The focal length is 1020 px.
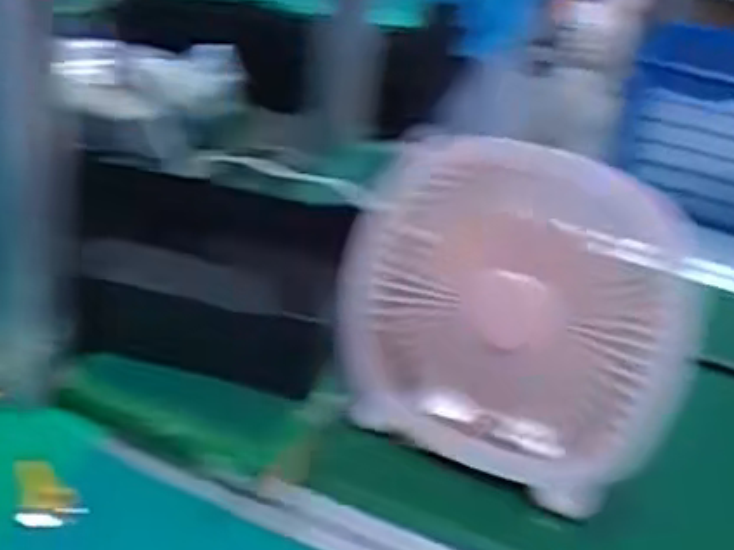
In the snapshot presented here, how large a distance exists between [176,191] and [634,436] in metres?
0.372

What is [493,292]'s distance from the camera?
0.593 metres

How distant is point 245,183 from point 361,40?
1.108 ft

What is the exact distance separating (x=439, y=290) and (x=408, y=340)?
3.9 cm

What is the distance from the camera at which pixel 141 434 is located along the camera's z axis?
596mm

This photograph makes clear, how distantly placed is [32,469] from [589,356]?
310 millimetres

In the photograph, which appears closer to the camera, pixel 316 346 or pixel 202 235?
pixel 316 346

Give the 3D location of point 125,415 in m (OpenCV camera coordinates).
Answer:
(-0.143, 0.083, 0.604)

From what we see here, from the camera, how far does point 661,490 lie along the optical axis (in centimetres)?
86.4

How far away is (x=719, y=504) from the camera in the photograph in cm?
85.5

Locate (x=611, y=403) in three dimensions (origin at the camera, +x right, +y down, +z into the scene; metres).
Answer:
(0.135, 0.070, 0.579)

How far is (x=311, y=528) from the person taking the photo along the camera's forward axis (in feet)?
1.841

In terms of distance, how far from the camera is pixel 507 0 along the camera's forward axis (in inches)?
57.25

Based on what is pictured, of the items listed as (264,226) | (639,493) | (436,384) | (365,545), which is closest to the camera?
(365,545)

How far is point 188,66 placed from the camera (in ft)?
3.027

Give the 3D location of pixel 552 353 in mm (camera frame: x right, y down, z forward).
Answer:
(105, 44, 591)

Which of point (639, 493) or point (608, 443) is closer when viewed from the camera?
point (608, 443)

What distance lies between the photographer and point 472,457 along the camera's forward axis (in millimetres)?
615

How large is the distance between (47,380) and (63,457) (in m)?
0.061

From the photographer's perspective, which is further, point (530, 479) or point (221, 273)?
point (221, 273)

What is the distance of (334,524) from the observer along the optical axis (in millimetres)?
563

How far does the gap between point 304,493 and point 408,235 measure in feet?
0.552

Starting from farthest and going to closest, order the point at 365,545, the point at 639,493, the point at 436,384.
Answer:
the point at 639,493, the point at 436,384, the point at 365,545
